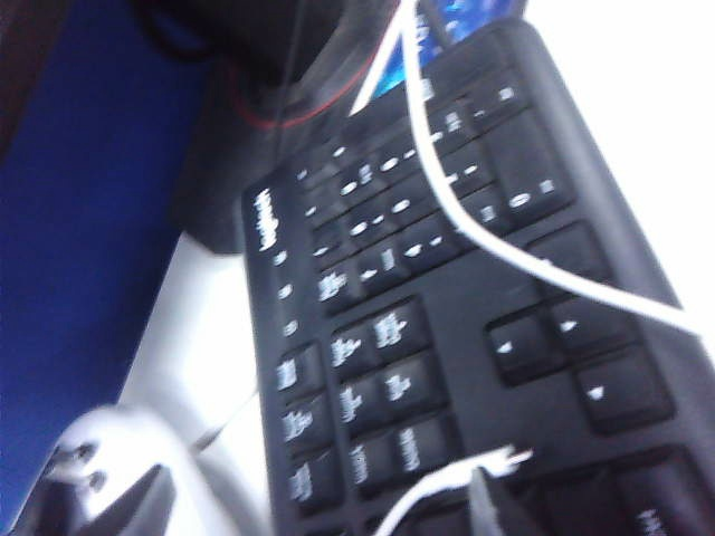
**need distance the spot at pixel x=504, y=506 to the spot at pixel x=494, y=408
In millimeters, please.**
67 mm

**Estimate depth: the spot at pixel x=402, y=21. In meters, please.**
0.225 m

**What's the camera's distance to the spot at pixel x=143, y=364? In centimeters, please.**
31.0 cm

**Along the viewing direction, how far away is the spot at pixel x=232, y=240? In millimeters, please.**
281 mm

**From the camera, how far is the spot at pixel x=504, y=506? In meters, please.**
0.084 m

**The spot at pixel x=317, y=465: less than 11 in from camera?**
yes

